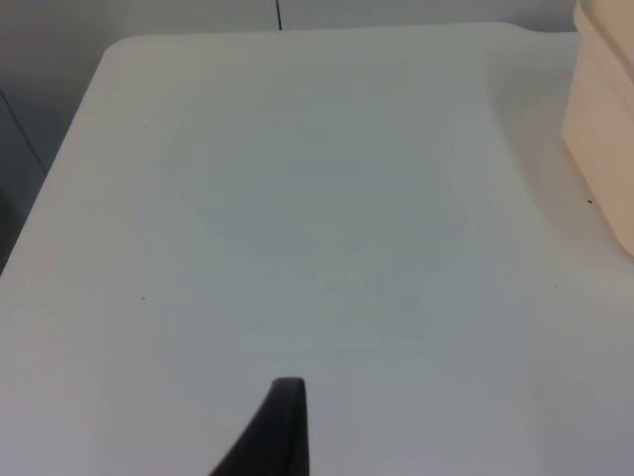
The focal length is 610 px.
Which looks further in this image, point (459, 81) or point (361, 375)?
point (459, 81)

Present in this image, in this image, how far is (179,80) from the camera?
69.5 cm

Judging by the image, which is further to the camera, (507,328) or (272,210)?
(272,210)

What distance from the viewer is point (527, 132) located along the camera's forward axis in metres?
0.602

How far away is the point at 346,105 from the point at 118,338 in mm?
339

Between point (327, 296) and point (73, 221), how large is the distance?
9.72 inches

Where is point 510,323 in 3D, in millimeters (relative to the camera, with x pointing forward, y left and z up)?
(454, -141, -56)

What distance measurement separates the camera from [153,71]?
71.1cm

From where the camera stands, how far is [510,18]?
74.4 centimetres

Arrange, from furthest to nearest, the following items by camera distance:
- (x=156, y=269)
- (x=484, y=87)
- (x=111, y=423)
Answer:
(x=484, y=87)
(x=156, y=269)
(x=111, y=423)

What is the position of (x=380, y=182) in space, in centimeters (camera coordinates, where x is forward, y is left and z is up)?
(56.4, -5.6, 6.2)

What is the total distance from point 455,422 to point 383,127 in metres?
0.322

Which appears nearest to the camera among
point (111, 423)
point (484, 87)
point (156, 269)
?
point (111, 423)

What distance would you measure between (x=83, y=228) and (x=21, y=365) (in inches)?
5.50

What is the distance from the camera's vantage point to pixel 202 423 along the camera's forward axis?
413mm

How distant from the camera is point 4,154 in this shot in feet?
3.032

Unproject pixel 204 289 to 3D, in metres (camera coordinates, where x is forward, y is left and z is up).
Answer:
(0.490, 0.094, -0.032)

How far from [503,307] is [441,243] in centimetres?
7.8

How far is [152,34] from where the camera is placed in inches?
30.29

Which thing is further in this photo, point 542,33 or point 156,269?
point 542,33

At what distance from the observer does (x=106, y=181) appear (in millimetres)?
585

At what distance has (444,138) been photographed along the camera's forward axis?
0.602 meters

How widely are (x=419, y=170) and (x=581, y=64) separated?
161mm
